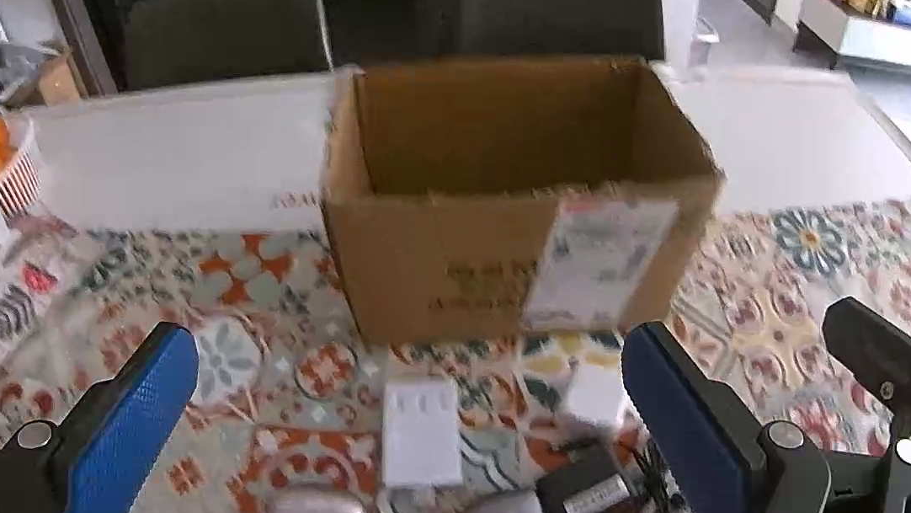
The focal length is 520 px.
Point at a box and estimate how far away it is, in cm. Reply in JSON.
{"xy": [517, 199], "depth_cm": 26.9}
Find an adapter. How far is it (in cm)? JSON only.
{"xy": [583, 491], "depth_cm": 25.3}
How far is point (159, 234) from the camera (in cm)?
49.4
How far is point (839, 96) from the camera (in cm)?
57.9
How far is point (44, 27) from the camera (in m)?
1.515
